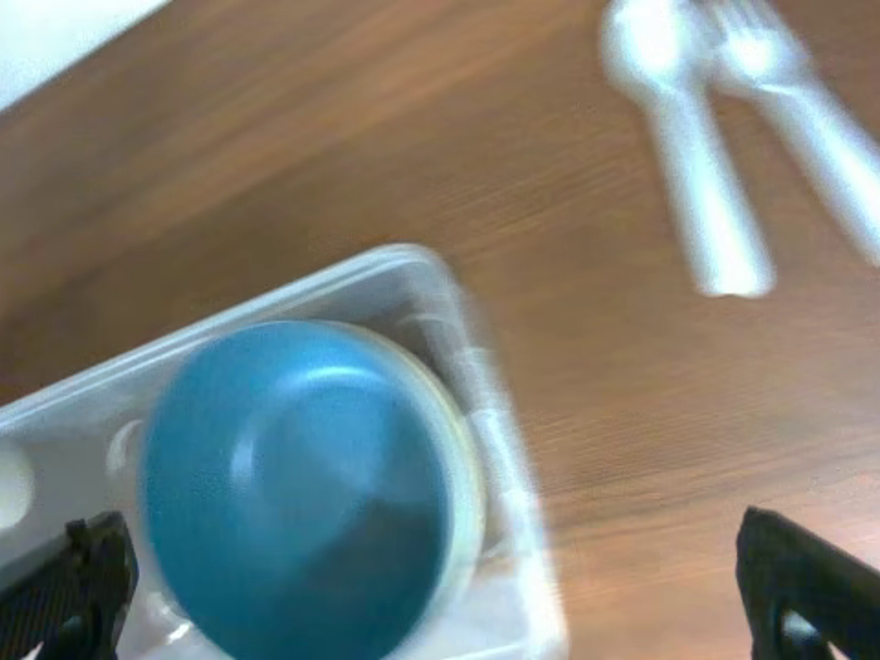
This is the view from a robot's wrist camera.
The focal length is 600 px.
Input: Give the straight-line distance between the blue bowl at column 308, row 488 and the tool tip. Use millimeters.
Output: About 267 millimetres.
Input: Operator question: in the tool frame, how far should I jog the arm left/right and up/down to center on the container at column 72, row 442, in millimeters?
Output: Shift 248 millimetres left and 176 millimetres down.
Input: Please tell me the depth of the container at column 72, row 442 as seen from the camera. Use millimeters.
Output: The container at column 72, row 442 sits about 418 millimetres away.
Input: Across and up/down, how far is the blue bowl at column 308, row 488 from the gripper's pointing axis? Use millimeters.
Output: You'd move 66 millimetres left and 158 millimetres down.
